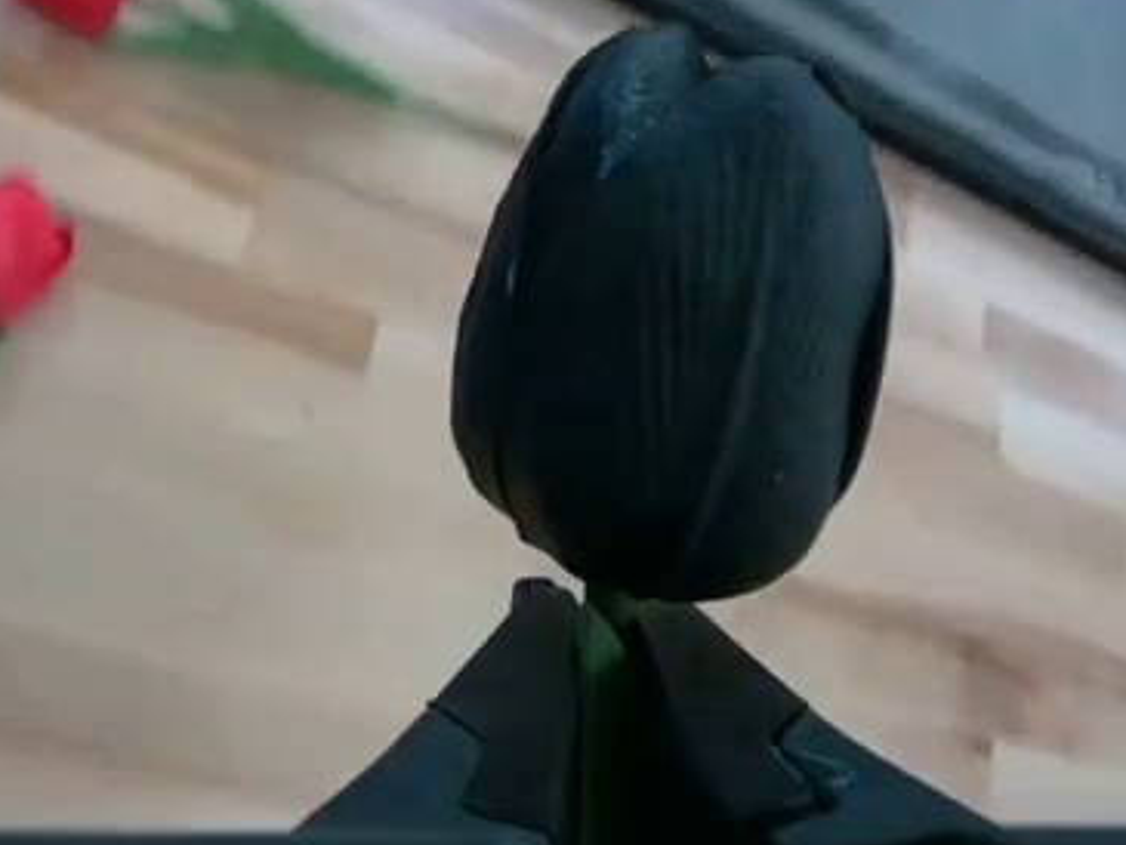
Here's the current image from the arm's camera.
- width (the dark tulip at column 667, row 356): 1.4 inches
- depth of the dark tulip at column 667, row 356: 3.1 inches
